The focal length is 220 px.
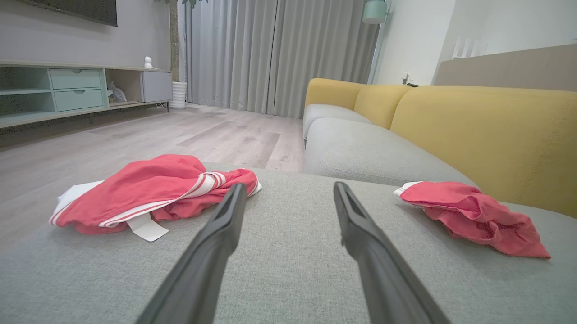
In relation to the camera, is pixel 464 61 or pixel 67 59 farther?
pixel 67 59

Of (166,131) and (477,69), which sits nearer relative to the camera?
(477,69)

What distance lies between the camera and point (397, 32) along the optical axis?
2620mm

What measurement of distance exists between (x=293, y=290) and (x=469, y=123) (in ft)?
3.478

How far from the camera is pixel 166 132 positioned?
1.995 meters

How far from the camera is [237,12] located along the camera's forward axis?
335.6cm

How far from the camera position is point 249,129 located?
8.362ft

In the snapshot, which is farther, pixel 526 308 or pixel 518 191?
pixel 518 191

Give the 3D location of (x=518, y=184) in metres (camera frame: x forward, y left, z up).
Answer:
(0.664, -0.727, -0.040)

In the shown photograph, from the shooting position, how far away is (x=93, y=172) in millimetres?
1145

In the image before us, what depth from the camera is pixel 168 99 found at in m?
2.718

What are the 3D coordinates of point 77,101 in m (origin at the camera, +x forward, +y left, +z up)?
(1.601, 1.609, 0.534)

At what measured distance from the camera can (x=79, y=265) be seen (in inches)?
8.38

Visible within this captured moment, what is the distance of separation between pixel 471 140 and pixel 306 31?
3309mm

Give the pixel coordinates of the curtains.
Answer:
(279, 54)

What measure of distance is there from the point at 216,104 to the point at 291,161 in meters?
2.739

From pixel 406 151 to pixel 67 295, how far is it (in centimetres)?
101.0

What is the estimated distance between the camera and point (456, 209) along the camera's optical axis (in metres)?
0.280
